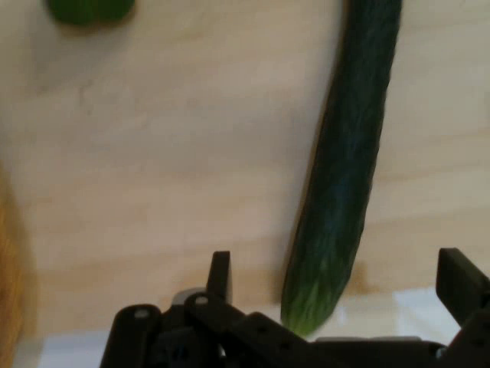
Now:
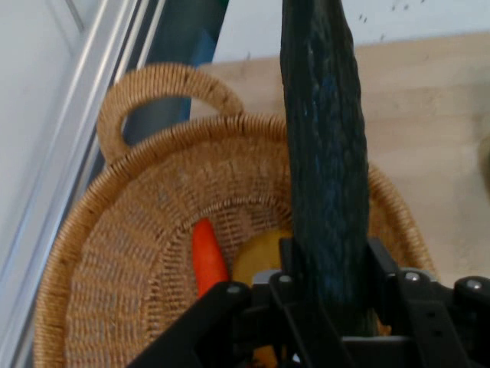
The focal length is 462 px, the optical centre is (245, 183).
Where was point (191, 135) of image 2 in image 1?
out of view
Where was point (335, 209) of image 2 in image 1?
moved
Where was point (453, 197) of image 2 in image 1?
[15, 36]
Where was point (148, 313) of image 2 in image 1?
out of view
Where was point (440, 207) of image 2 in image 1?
[5, 48]
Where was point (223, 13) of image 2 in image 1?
out of view
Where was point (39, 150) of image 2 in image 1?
out of view
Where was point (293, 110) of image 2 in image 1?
moved
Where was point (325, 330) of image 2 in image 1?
on the gripper
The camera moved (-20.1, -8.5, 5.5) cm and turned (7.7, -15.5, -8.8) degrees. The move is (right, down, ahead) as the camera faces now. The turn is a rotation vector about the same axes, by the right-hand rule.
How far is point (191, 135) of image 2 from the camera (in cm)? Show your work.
Match in image 1: out of view, so can't triangulate
Depth ≈ 34.1 cm
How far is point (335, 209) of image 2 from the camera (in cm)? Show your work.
Match in image 1: it moved, so can't triangulate
Depth ≈ 15.2 cm
